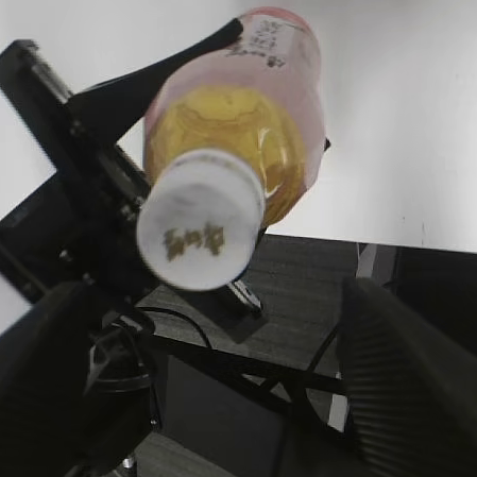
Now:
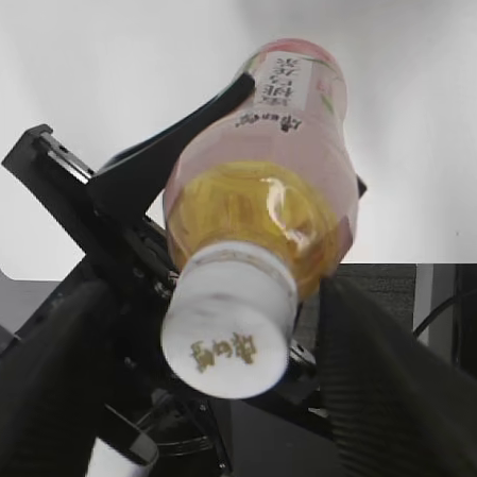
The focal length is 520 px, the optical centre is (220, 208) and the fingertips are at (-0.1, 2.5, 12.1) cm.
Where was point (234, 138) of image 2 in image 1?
[223, 67]
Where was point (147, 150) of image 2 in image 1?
[132, 75]
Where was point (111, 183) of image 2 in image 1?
[91, 101]
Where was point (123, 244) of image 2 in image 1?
[94, 167]
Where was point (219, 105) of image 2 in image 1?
[214, 42]
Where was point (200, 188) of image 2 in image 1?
[187, 105]
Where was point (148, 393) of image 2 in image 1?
[100, 315]
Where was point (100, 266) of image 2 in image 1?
[69, 184]
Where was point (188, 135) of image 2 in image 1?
[178, 63]
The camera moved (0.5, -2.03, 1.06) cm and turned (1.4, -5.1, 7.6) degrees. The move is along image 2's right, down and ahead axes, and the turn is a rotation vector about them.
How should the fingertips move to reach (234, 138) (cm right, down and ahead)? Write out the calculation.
In image 1: (223, 67)
Lens distortion: small
Corrected for the turn = (223, 67) rotated by (-1.4, 5.1, -7.6) degrees = (251, 78)
Shift in y = 78 − 138 = -60 px
Pixels from centre = 78 − 208 = -130 px
Depth = (focal length × move down − pixels from centre × move ahead) / shift = (520 × (-2.03) − (-130) × 1.06) / (-60) = (-1055.6 − (-137.8)) / (-60) = -917.8 / (-60) = 15.3 cm
Right of the camera = (x − centre x) × depth / focal length = (234 − 220) × 15.3 / 520 = 0.4 cm
Down from the camera = (y − centre y) × depth / focal length = (138 − 208) × 15.3 / 520 = -2.1 cm
From the fingertips = (right, down, depth) − fingertips = (0.4, -2.1, 15.3) − (-0.1, 2.5, 12.1) = (0.5, -4.6, 3.2) cm
Between the fingers? no
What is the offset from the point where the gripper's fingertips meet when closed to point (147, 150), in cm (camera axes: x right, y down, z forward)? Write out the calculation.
In image 1: (132, 75)
Lens distortion: small
Corrected for the turn = (132, 75) rotated by (-1.4, 5.1, -7.6) degrees = (164, 99)
Shift in y = 99 − 150 = -51 px
Pixels from centre = 99 − 208 = -109 px
Depth = (focal length × move down − pixels from centre × move ahead) / shift = (520 × (-2.03) − (-109) × 1.06) / (-51) = (-1055.6 − (-115.54)) / (-51) = -940.06 / (-51) = 18.4 cm
Right of the camera = (x − centre x) × depth / focal length = (147 − 220) × 18.4 / 520 = -2.6 cm
Down from the camera = (y − centre y) × depth / focal length = (150 − 208) × 18.4 / 520 = -2.1 cm
From the fingertips = (right, down, depth) − fingertips = (-2.6, -2.1, 18.4) − (-0.1, 2.5, 12.1) = (-2.5, -4.6, 6.3) cm
Between the fingers? no
